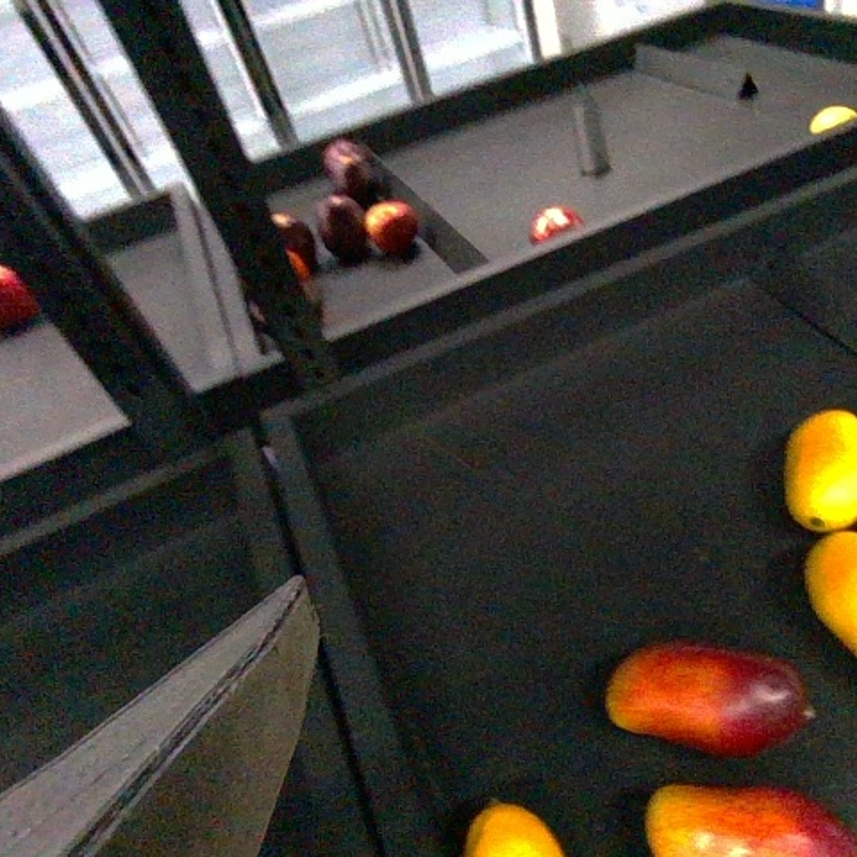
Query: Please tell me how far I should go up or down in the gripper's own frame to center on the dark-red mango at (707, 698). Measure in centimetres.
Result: Move 27 cm down.
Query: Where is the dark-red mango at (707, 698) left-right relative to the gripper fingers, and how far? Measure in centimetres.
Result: Best guess: 9 cm right.
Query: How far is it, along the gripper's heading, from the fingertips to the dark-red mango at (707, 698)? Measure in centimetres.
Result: 21 cm in the pointing direction.
